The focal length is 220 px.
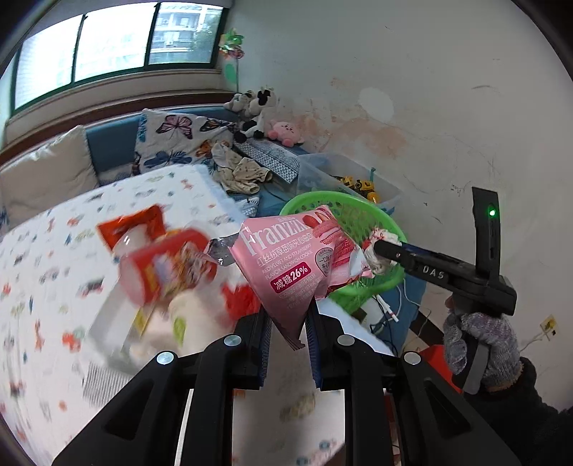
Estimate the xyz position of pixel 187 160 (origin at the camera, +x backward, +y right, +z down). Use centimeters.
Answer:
(-102.8, -51.7, -43.9)

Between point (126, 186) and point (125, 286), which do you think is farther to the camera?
point (126, 186)

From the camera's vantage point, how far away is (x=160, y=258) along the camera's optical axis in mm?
194

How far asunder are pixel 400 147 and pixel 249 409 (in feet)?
3.444

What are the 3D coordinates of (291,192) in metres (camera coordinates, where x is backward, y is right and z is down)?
(-1.118, 0.031, -0.263)

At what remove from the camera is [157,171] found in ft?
1.680

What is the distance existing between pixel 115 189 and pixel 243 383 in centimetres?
57.1

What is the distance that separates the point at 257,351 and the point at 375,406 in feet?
0.150

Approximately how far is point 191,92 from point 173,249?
5.509 feet

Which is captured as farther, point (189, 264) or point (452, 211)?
point (452, 211)

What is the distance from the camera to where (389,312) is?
2.267ft

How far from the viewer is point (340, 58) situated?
82.0 centimetres

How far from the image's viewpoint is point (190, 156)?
104.5 centimetres

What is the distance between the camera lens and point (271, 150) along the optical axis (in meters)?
1.158

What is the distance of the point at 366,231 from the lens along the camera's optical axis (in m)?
0.515

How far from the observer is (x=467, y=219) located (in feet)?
2.316

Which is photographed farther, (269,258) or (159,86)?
(159,86)

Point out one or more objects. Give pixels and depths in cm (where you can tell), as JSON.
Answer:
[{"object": "pink cookie wrapper", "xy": [294, 265], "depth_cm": 11.2}, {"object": "green basket", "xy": [394, 226], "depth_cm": 44.4}, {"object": "bed", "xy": [54, 251]}]
